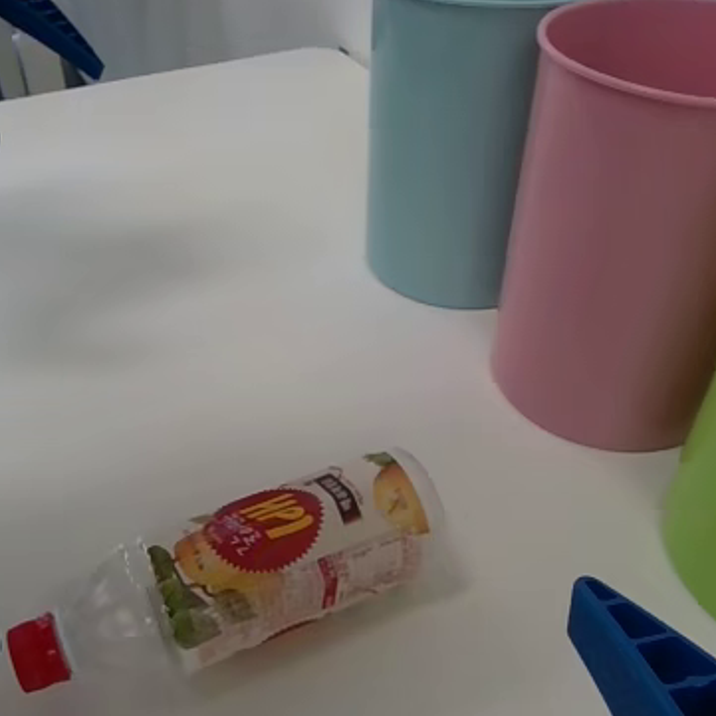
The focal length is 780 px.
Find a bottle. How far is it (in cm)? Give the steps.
Location: (240, 574)
Edge pixels: (15, 666), (437, 495)
Size in pixels = sqrt((437 - 15)^2 + (666 - 495)^2) = 455 px
Actual size ≈ 20.8 cm
Depth = focal length * actual size / size in pixels = 780 * 20.8 / 455 = 35.7 cm
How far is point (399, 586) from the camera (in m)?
0.412
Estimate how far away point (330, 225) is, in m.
0.679
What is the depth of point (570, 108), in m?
0.374
